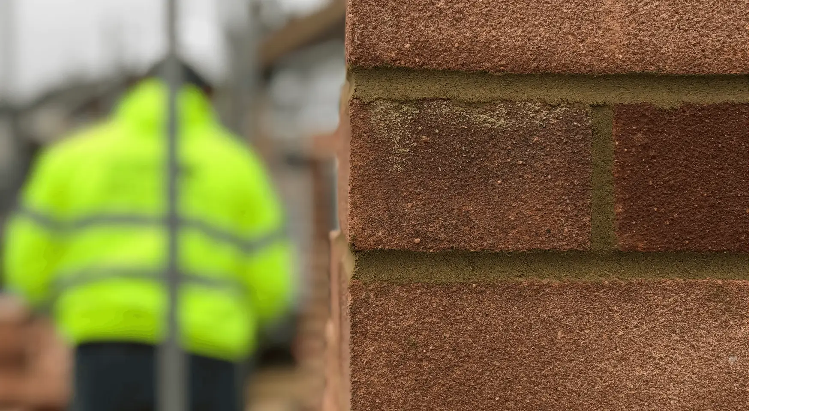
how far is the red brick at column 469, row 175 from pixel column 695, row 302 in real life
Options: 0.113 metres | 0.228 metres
0.113 metres

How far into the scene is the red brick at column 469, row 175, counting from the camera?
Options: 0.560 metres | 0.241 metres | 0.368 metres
0.560 metres

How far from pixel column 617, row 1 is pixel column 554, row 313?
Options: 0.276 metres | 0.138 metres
0.138 metres

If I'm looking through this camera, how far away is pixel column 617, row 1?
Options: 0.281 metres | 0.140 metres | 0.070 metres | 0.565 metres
0.565 metres

